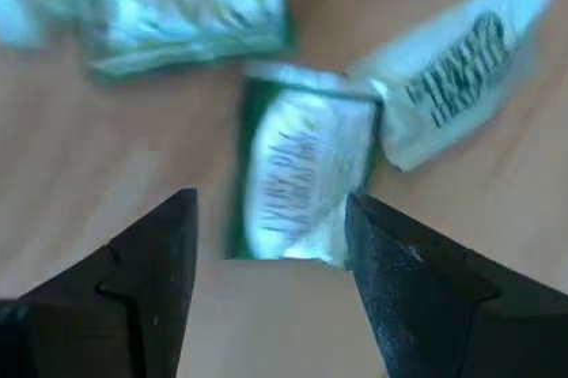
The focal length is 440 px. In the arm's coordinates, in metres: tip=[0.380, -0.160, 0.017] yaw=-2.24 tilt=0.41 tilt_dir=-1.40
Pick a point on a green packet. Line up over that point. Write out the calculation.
Green packet: at (309, 113)
Where the gripper would land: (268, 209)
Offset right in the picture: about 0.011 m
Offset up in the picture: about 0.025 m
Picture right, in the arm's axes = (cos(yaw), sin(yaw)) = (cos(-2.24), sin(-2.24)) = (-0.620, -0.784)
Picture up, in the arm's axes = (-sin(yaw), cos(yaw)) = (0.784, -0.620)
Move = offset right * picture right + offset up * picture up = 0.011 * (-0.620, -0.784) + 0.025 * (0.784, -0.620) = (0.013, -0.024) m
Goal = tip + move = (0.380, -0.160) + (0.013, -0.024) = (0.393, -0.184) m
Distance to move = sqrt(0.013^2 + (-0.024)^2) = 0.027 m
Lined up to begin with (within 0.02 m)? 0.027 >= 0.02, so no
